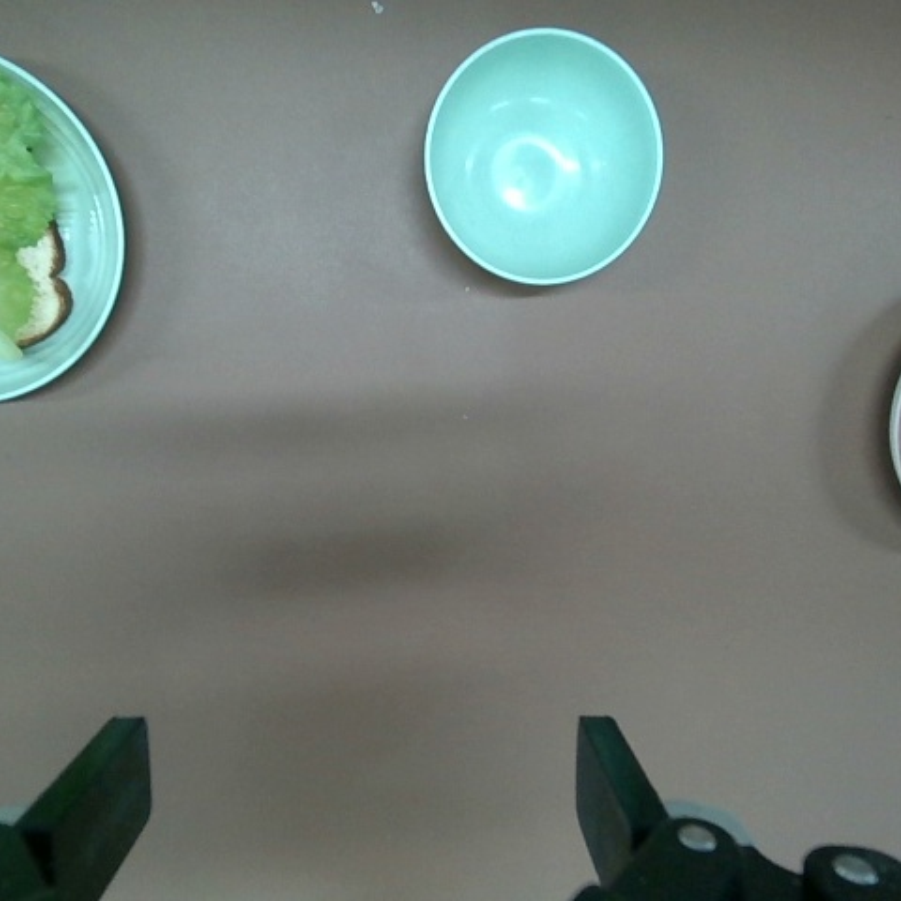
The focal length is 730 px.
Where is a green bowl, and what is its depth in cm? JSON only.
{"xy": [545, 149], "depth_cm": 44.1}
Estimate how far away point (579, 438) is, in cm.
49.0
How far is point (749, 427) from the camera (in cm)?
49.9
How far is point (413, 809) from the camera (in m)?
0.537
